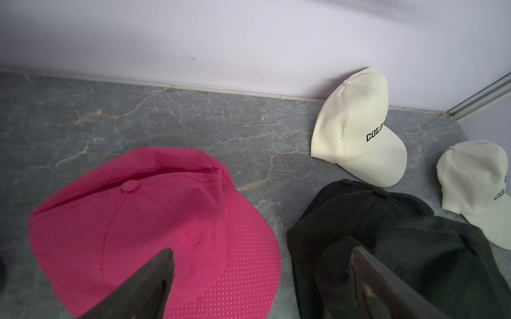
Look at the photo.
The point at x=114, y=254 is 6.1 centimeters above the countertop.
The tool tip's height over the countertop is 16.7 centimeters.
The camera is 27.2 centimeters above the countertop.
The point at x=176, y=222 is 5.8 centimeters above the countertop.
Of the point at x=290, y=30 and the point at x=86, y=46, the point at x=290, y=30 is higher.
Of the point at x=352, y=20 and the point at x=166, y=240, the point at x=166, y=240 is lower.
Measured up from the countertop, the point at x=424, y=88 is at 4.8 centimeters.
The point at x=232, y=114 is 0.0 centimeters above the countertop.
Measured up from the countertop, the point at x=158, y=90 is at 0.0 centimeters.
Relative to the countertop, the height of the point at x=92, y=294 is 3.9 centimeters.
